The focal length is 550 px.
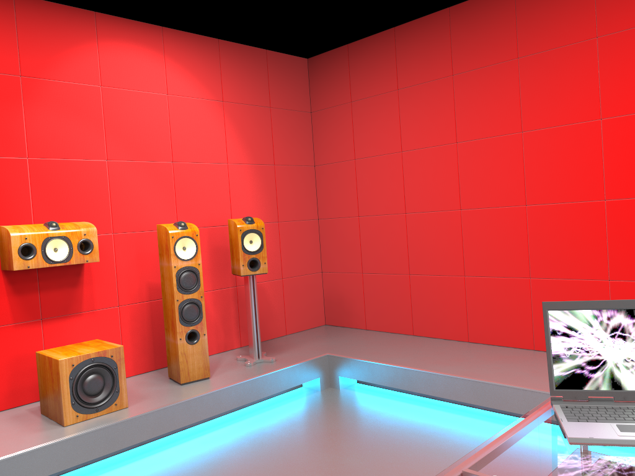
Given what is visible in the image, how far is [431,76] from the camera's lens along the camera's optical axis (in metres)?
4.20

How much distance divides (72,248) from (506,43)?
3145 millimetres

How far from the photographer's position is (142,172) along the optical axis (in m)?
3.92

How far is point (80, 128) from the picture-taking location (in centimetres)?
361

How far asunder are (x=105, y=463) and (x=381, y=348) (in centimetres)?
203

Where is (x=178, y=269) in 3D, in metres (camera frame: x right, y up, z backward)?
(-0.89, -0.20, -3.52)

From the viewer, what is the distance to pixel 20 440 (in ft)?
9.05

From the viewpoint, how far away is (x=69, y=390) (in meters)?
2.93

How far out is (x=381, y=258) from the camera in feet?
15.3

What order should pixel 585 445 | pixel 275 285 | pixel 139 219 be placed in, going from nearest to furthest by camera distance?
pixel 585 445 < pixel 139 219 < pixel 275 285

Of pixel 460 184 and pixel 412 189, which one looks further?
pixel 412 189

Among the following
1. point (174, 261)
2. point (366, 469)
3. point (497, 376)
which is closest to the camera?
point (366, 469)

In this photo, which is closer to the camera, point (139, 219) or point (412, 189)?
point (139, 219)

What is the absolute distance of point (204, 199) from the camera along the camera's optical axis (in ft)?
14.0

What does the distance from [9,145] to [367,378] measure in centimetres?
273

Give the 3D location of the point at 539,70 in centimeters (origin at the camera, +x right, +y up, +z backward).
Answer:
(147, 110, -362)

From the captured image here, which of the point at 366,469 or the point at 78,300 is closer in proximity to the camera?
the point at 366,469

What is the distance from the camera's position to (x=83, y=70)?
3634 mm

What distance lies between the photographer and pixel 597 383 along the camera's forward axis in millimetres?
1502

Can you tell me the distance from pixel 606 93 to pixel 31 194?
11.7 ft

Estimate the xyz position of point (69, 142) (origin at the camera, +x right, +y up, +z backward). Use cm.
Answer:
(-160, 62, -356)

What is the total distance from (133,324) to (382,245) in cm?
208

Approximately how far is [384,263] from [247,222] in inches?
52.8
